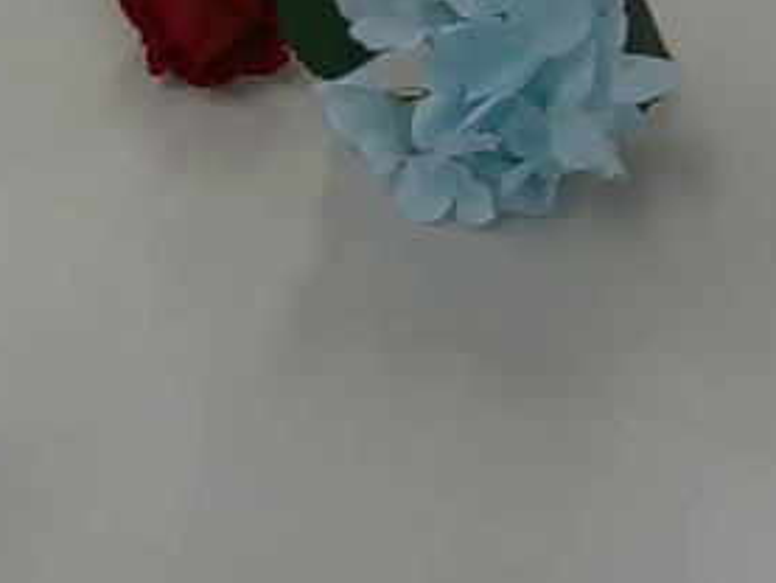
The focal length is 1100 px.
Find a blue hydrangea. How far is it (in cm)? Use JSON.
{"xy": [525, 71], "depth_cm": 42.2}
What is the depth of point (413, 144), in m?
0.48
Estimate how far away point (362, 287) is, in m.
0.48
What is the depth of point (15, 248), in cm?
46.9
